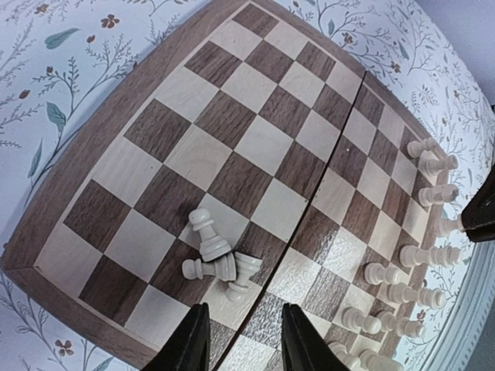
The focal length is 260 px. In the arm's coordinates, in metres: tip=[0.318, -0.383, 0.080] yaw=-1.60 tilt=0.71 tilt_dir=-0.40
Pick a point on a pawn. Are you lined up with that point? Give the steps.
Pawn: at (248, 264)
Spot straight below the gripper: (220, 291)
Gap right in the image ~ 0.013 m
Gap up in the image ~ 0.016 m
Image right, in the arm's axes = (cos(yaw), sin(yaw)) = (cos(-1.60), sin(-1.60)) = (-0.029, -1.000)
Image up, in the arm's axes = (-sin(yaw), cos(yaw)) = (1.000, -0.029)
Move = gap right * image right + gap up * image up = 0.013 * (-0.029, -1.000) + 0.016 * (1.000, -0.029) = (0.016, -0.013) m
Goal = tip + move = (0.318, -0.383) + (0.016, -0.013) = (0.334, -0.396) m
Distance to move = sqrt(0.016**2 + (-0.013)**2) = 0.021 m
Lined up (within 0.02 m)? 0.021 >= 0.02, so no
